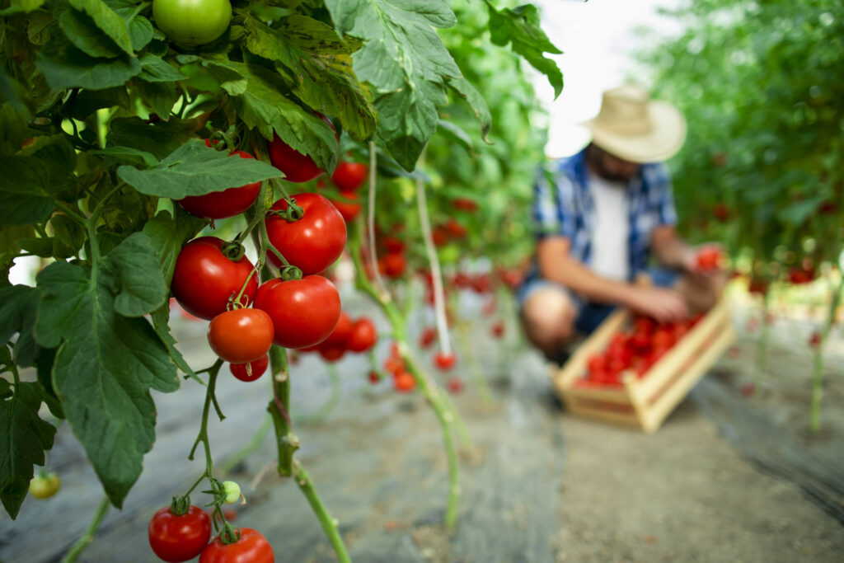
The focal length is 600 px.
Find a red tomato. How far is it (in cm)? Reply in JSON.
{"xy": [301, 310], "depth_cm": 56.1}
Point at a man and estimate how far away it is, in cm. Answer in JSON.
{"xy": [611, 229], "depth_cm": 195.0}
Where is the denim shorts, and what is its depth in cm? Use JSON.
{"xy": [583, 307], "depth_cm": 195.1}
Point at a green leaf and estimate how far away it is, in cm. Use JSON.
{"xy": [104, 368], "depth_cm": 52.3}
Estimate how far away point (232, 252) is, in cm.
57.4
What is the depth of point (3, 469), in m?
0.584
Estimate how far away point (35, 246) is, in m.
0.577
